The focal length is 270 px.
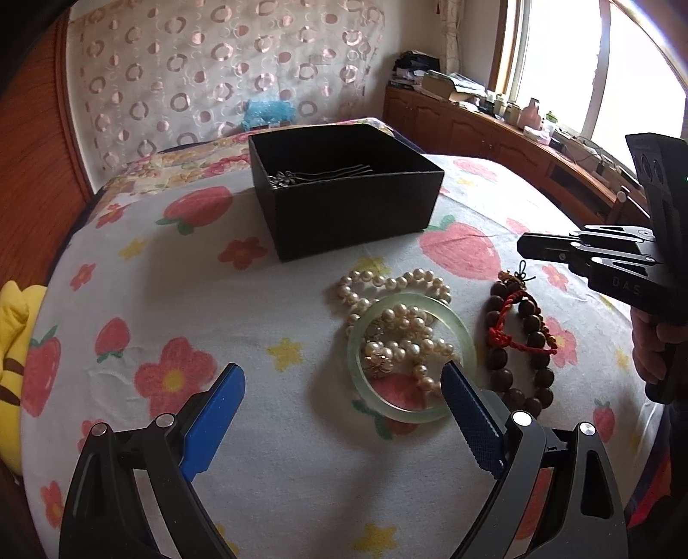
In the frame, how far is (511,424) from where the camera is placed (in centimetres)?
6.2

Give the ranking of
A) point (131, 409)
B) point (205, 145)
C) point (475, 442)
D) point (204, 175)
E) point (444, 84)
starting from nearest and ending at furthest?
point (475, 442) < point (131, 409) < point (204, 175) < point (205, 145) < point (444, 84)

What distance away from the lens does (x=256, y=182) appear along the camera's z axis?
0.21m

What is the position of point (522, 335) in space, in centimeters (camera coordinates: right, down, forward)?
(12.3, 3.0, 15.1)

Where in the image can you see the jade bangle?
(466,344)

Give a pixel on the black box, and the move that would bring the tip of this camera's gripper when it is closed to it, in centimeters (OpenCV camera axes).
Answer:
(348, 224), offset (0.3, -8.1, 4.5)

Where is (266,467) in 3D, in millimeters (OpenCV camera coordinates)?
(-35, 79, 98)

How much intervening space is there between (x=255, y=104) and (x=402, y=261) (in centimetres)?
201.4

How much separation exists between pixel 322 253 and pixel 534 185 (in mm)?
1359

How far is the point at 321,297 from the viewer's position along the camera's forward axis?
0.16m

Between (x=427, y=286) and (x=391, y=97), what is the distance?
2262 millimetres

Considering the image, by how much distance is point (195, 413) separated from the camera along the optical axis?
0.234ft

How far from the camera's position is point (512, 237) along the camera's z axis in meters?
0.23

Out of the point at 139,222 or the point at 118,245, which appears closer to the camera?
the point at 118,245

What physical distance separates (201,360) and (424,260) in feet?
0.54

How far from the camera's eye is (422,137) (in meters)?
1.62

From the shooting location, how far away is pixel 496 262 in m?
0.20

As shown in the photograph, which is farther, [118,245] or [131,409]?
[118,245]

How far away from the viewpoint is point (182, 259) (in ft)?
0.58
